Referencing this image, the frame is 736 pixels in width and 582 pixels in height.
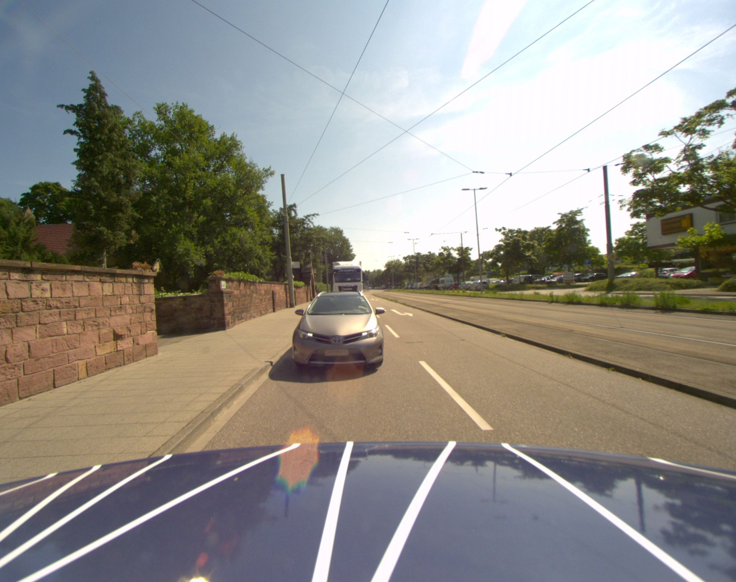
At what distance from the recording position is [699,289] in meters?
21.3

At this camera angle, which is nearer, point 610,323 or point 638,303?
point 610,323

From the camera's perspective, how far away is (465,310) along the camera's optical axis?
1729 cm

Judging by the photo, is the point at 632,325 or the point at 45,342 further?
the point at 632,325

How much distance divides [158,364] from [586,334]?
11.0m

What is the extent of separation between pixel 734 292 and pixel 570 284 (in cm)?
2502

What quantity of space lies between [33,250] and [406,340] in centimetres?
2472

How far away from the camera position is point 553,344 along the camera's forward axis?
7.79 metres

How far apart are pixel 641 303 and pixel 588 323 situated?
419 centimetres

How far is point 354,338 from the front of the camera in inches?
219

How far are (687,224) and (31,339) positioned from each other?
39548 millimetres

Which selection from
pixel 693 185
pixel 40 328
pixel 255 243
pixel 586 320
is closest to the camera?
pixel 40 328

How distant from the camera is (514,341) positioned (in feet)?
27.9

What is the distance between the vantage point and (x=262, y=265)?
1225 inches

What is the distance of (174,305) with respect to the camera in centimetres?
1163

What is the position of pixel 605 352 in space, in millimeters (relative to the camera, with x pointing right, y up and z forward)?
(5020, -1308, 6772)

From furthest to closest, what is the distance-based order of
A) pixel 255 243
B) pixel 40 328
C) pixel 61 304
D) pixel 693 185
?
pixel 255 243 > pixel 693 185 > pixel 61 304 > pixel 40 328

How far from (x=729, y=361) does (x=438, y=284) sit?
63740 millimetres

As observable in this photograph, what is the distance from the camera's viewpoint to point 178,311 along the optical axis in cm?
1149

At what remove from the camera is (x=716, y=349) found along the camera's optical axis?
654cm

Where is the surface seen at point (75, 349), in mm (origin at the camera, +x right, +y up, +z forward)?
(-4977, -997, 4843)

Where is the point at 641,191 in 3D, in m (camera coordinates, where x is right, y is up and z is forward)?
(17.34, 6.35, 20.43)

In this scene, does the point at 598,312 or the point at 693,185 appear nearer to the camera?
the point at 598,312
